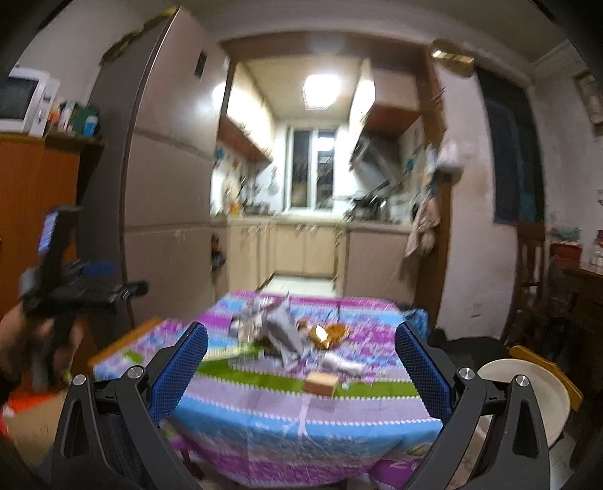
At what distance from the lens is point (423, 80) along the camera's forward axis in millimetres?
1063

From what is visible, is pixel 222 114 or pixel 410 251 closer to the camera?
pixel 410 251

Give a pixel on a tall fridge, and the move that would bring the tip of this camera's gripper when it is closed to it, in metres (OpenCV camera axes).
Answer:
(166,170), offset (-0.518, -0.372, 0.605)

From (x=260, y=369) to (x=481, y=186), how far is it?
1476 mm

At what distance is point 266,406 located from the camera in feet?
0.980

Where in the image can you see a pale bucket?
[550,402]

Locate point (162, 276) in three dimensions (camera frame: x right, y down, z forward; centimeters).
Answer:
(-53.5, 7.2, 77.9)

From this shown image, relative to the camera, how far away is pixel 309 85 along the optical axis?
2063mm

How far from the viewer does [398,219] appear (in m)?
2.015

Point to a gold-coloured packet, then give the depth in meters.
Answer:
(326,332), 0.491 meters

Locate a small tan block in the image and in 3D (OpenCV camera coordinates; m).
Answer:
[320, 383], at (0.032, 0.199, 0.329)

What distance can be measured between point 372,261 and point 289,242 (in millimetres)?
1737

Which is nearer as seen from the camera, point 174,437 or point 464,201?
point 174,437

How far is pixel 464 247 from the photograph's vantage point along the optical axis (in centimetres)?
110.5

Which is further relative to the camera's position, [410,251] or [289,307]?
[410,251]

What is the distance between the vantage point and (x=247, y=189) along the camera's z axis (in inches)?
124.17

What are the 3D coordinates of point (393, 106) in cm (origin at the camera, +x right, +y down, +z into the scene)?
(65.9, -107.3, 129.4)

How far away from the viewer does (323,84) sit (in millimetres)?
2043

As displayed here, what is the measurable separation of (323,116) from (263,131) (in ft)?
3.268

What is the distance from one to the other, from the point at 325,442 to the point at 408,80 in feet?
6.620

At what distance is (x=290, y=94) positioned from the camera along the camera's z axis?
2.303 m
